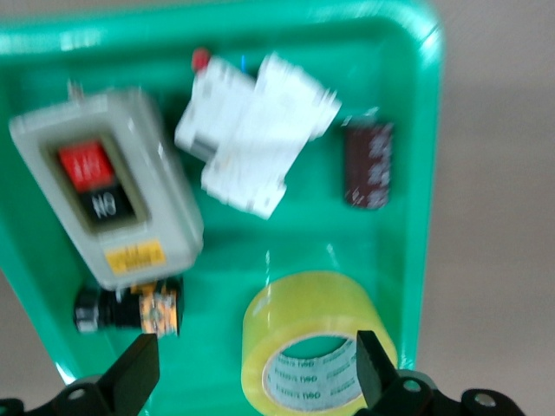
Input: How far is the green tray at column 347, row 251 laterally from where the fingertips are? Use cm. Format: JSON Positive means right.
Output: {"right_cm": 6.0}
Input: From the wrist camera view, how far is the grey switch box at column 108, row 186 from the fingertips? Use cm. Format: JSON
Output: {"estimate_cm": 10.4}
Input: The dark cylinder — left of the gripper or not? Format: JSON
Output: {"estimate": false}
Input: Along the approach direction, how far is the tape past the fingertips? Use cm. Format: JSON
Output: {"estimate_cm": 12.1}
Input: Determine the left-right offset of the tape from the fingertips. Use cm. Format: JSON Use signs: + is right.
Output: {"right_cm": 4.1}
